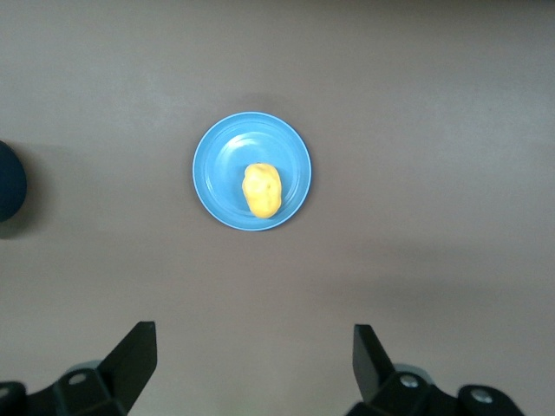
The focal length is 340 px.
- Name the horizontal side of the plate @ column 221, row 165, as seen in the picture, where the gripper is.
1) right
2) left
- 1)
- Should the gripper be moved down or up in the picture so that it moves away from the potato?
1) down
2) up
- 1)
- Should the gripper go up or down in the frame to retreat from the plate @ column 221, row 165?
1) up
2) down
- 2)
